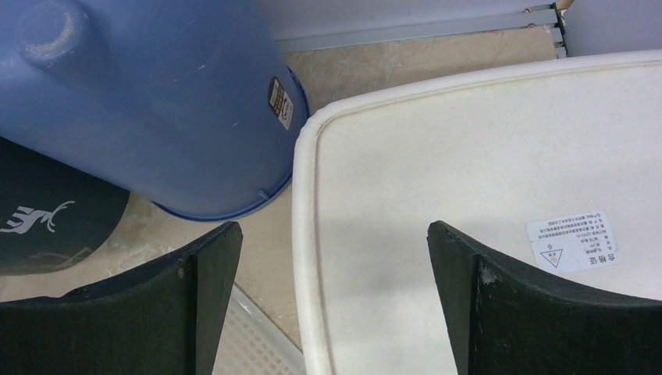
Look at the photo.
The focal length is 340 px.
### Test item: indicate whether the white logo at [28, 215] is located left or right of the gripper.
left

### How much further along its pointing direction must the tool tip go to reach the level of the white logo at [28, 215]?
about 0.095 m

